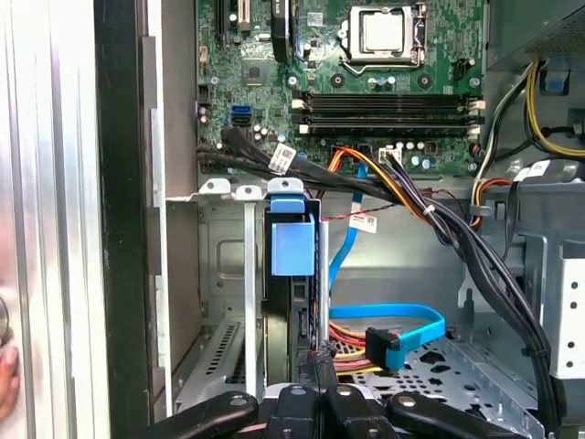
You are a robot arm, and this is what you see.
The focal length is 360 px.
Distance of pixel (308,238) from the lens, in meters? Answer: 0.178 meters
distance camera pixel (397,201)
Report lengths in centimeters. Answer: 26.8 centimeters
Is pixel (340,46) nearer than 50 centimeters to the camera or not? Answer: yes
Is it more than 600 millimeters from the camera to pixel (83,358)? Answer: no
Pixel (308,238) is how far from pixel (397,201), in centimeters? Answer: 11.6 centimeters
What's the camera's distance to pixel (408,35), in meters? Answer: 0.302 meters
